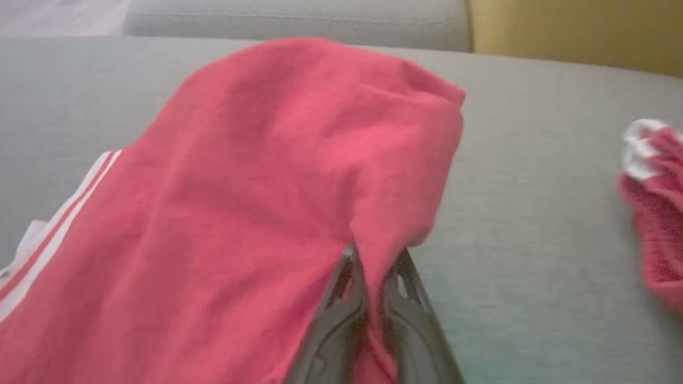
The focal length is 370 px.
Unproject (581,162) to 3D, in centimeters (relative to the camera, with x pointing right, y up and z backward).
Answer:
(16.6, 2.1, -24.1)

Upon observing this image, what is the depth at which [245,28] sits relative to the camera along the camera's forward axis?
568mm

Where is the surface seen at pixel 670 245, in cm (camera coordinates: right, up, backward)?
(15.9, -2.5, -16.0)

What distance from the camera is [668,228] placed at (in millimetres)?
163

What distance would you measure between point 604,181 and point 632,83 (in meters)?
0.189

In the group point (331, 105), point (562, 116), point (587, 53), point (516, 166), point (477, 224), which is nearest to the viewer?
point (331, 105)

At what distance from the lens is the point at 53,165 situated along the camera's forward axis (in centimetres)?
25.9

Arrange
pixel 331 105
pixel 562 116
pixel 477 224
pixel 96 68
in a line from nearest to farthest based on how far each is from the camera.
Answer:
pixel 331 105 → pixel 477 224 → pixel 562 116 → pixel 96 68

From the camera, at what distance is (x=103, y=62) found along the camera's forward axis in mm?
376

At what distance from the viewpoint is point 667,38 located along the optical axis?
41.5 cm

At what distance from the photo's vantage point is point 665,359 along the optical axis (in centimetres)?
14.9

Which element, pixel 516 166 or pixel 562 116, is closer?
pixel 516 166

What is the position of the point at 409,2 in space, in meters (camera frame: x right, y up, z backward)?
(0.103, 0.282, -0.560)

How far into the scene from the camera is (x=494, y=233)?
200 mm

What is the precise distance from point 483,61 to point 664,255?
0.839ft

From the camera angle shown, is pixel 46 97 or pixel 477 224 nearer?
pixel 477 224

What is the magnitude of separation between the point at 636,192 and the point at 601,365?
3.82 inches

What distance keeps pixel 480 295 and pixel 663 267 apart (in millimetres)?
89

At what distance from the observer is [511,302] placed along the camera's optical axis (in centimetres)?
17.2

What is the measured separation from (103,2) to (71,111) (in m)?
1.682

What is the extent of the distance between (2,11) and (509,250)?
7.245ft

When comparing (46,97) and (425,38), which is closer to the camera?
(46,97)

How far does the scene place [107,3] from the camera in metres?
1.606
